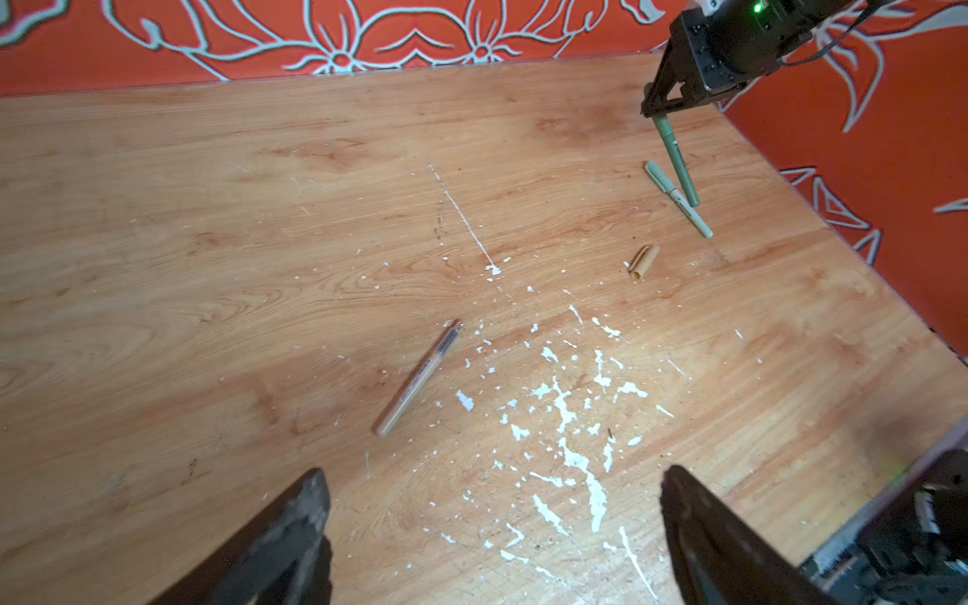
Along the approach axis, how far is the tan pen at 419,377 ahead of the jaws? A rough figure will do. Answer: 18cm along the approach axis.
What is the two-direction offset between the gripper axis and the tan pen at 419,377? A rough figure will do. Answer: It's 6cm left and 12cm down.
